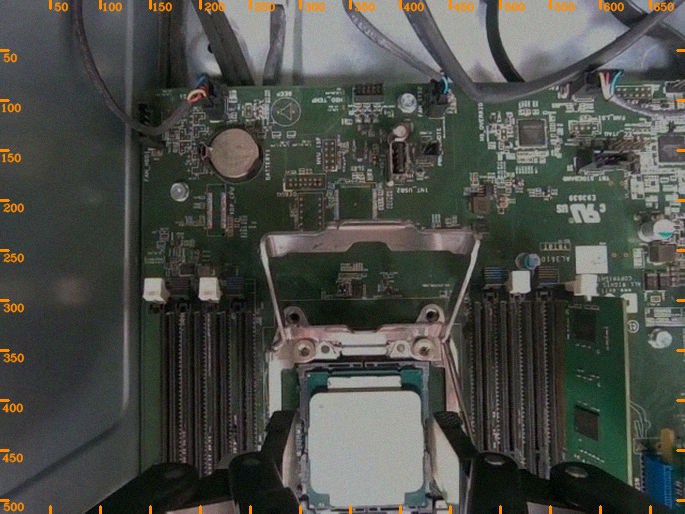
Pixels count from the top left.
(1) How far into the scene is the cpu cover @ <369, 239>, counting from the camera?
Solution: ~17.3 centimeters.
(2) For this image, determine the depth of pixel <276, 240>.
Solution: ~17.1 centimeters.
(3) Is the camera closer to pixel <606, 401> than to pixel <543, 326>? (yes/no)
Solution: Yes.
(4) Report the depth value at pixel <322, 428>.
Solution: ~16.1 centimeters.
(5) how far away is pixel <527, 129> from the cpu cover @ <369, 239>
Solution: ~8.0 centimeters.
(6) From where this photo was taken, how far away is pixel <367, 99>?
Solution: ~17.5 centimeters.
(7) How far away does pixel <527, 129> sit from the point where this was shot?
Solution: ~17.5 centimeters.
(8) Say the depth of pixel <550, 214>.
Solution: ~17.4 centimeters.
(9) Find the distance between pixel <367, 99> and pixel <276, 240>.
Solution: ~6.9 centimeters.
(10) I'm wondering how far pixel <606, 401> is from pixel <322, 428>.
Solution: ~10.0 centimeters.
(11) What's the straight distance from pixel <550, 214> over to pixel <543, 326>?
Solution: ~4.6 centimeters.
